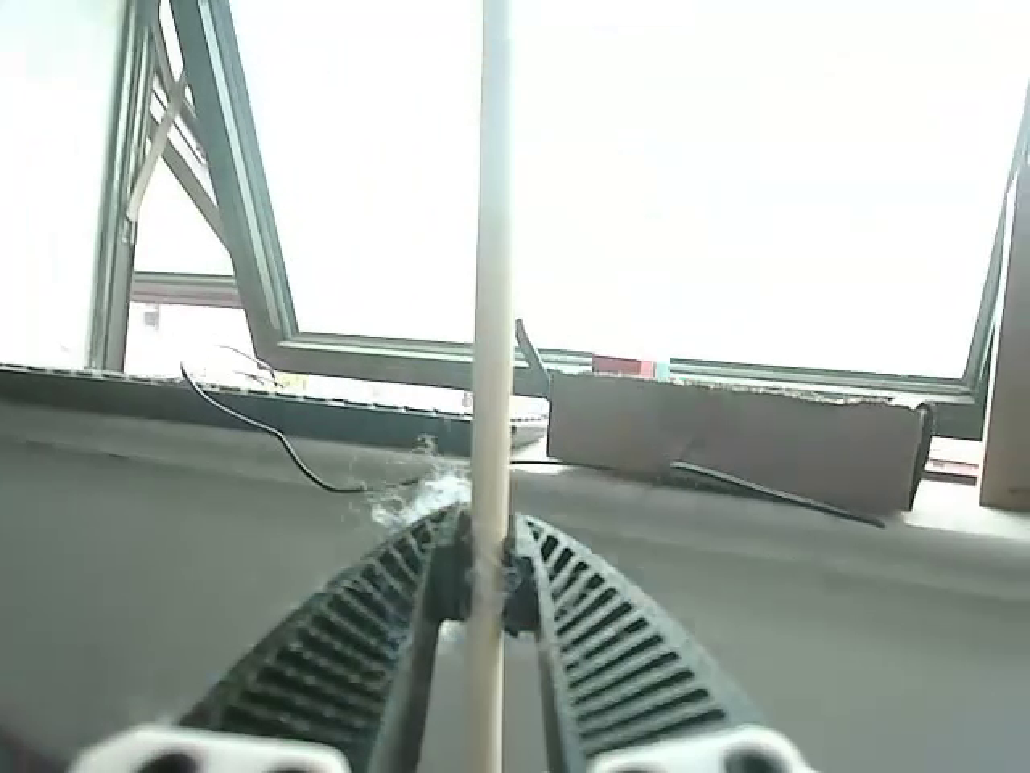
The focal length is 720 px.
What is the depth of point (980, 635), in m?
0.34
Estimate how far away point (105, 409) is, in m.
0.47
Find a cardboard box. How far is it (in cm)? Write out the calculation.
Location: (853, 454)
Opposite edges: (549, 423), (924, 462)
Apparent size = sqrt((924 - 549)^2 + (462 - 423)^2) = 377 px
True size: about 17.9 cm
Depth = focal length * true size / apparent size = 720 * 17.9 / 377 = 34.2 cm
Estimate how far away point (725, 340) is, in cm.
77.5
